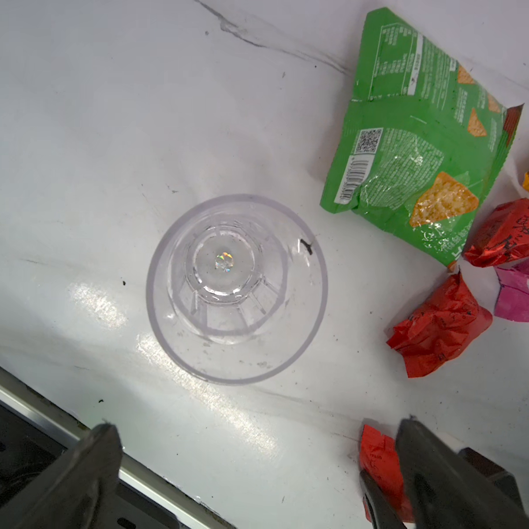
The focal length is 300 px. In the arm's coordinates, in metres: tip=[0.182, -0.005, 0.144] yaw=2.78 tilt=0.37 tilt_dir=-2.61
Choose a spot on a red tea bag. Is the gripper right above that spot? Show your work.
Red tea bag: pixel (447, 322)
Where the gripper would land: (201, 304)
Offset right in the image ≈ 0.190 m
Offset up in the image ≈ -0.019 m
Image right, in the arm's axes = (cos(yaw), sin(yaw)) = (cos(2.78), sin(2.78)) = (-0.935, 0.354)
Image up, in the arm's axes = (-sin(yaw), cos(yaw)) = (-0.354, -0.935)
Move = offset right × image right + offset up × image up = 0.190 × (-0.935, 0.354) + (-0.019) × (-0.354, -0.935) = (-0.171, 0.085) m
Target = tip + move = (0.182, -0.005) + (-0.171, 0.085) = (0.011, 0.080) m
Distance to move = √((-0.171)² + 0.085²) = 0.191 m
Lined up (within 0.02 m)? 0.191 ≥ 0.02, so no
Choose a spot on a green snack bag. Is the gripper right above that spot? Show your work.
Green snack bag: pixel (426, 136)
Where the gripper would land: (201, 304)
Offset right in the image ≈ 0.140 m
Offset up in the image ≈ 0.107 m
Image right, in the arm's axes = (cos(yaw), sin(yaw)) = (cos(2.78), sin(2.78)) = (-0.935, 0.354)
Image up, in the arm's axes = (-sin(yaw), cos(yaw)) = (-0.354, -0.935)
Move = offset right × image right + offset up × image up = 0.140 × (-0.935, 0.354) + 0.107 × (-0.354, -0.935) = (-0.169, -0.050) m
Target = tip + move = (0.182, -0.005) + (-0.169, -0.050) = (0.013, -0.055) m
Distance to move = √((-0.169)² + (-0.050)²) = 0.176 m
Lined up (within 0.02 m)? 0.176 ≥ 0.02, so no
